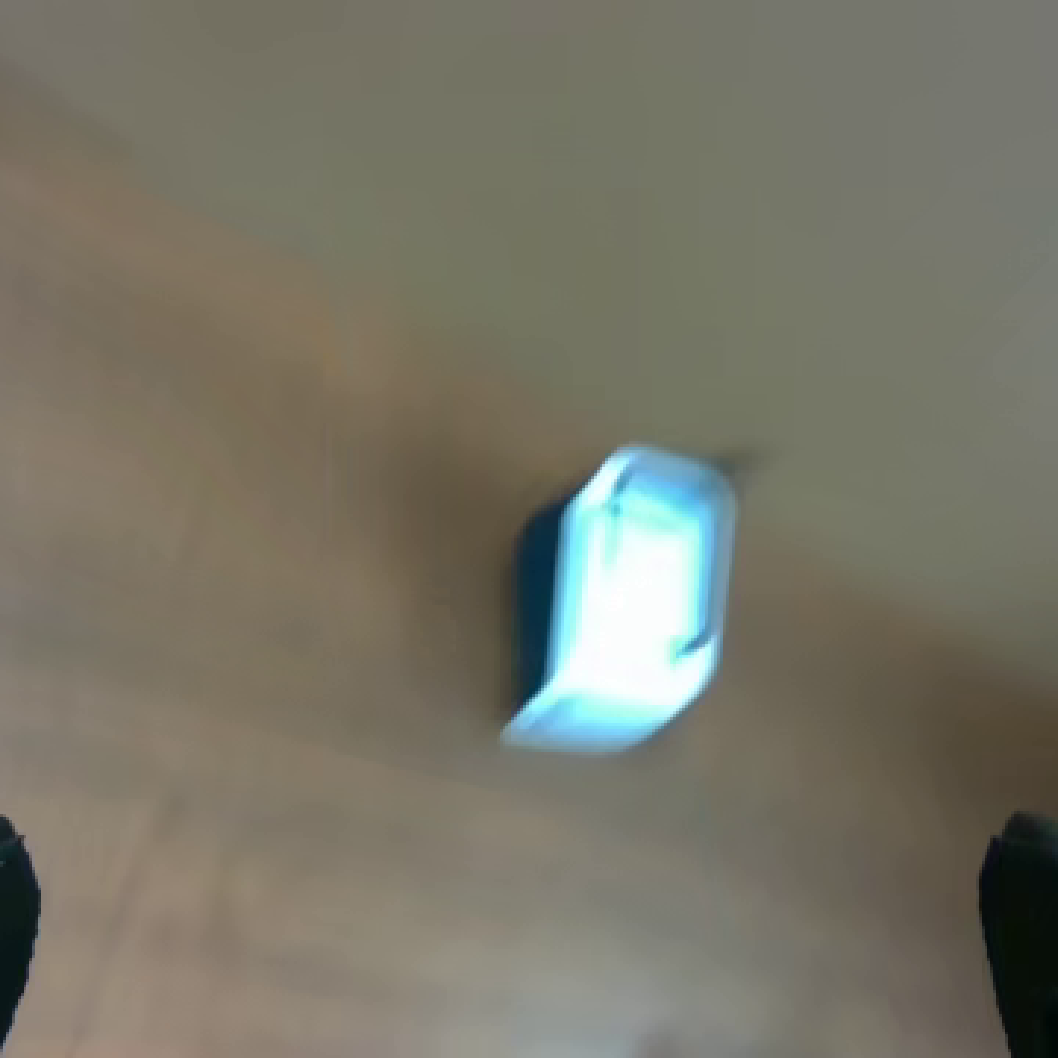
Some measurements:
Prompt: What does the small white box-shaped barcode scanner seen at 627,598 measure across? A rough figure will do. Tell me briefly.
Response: Around 10 centimeters across.

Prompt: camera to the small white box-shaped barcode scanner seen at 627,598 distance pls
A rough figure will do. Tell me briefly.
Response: The small white box-shaped barcode scanner seen at 627,598 sits about 43 centimeters away.

